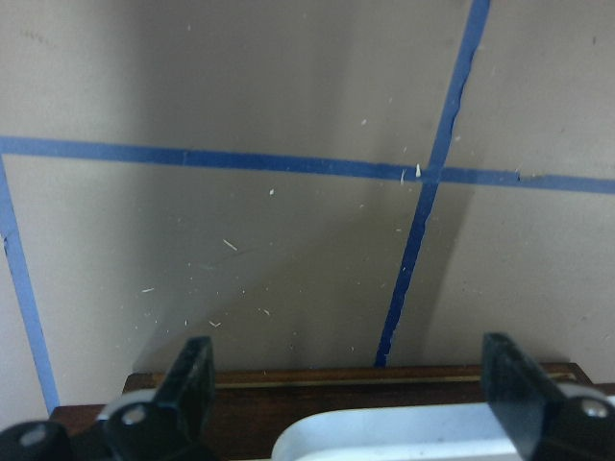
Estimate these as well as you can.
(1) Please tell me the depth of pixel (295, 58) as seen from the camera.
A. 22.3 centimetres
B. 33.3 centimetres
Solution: A.
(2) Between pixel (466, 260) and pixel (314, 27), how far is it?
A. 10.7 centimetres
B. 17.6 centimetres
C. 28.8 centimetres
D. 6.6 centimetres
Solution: B.
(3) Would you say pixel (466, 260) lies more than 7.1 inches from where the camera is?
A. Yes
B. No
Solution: A.
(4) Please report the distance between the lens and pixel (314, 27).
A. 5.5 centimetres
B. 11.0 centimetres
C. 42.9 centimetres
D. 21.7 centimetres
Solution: D.
